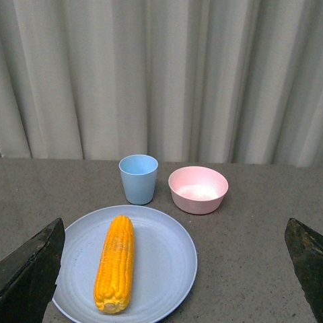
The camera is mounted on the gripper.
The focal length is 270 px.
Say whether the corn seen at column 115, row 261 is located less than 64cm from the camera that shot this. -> yes
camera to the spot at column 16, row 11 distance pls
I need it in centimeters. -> approximately 51.1cm
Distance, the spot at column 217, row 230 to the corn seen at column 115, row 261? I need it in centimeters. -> approximately 21.2cm
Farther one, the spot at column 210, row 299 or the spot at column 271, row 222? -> the spot at column 271, row 222
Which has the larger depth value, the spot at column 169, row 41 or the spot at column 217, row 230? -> the spot at column 169, row 41
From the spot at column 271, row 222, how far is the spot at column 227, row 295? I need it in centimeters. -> approximately 19.2cm
